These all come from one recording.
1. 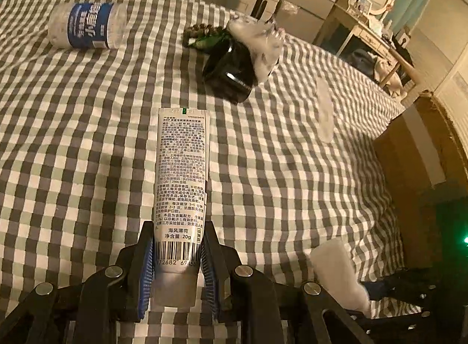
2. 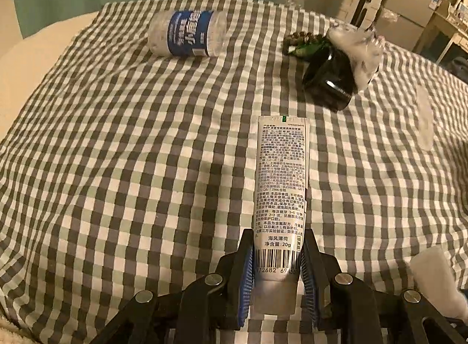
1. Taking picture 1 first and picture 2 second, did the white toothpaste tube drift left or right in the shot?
right
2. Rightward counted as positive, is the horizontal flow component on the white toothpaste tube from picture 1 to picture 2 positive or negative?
positive
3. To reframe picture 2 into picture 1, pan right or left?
right
